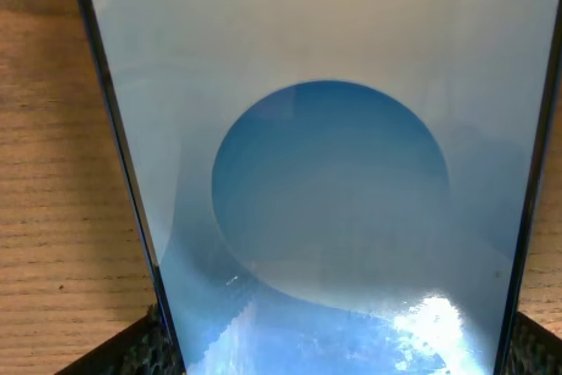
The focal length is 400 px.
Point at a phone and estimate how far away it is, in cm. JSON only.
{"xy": [330, 101], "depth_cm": 6.6}
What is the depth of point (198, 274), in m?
0.080
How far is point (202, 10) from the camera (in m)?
0.060
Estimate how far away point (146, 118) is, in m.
0.067
